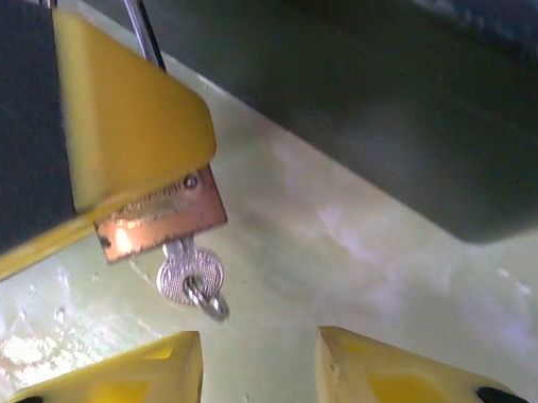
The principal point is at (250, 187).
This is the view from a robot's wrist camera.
Please provide the x, y, z coordinates, in cm, of the padlock in a frame centered at the closed fingertips of the gripper and aligned with the camera (x right, y forward, z up). Answer: [-2.2, 0.1, 3.0]
Tell me where the key is, measured from the fingertips: x, y, z in cm, camera axes x right, y forward, z up. Answer: [-1.6, 0.7, 1.6]
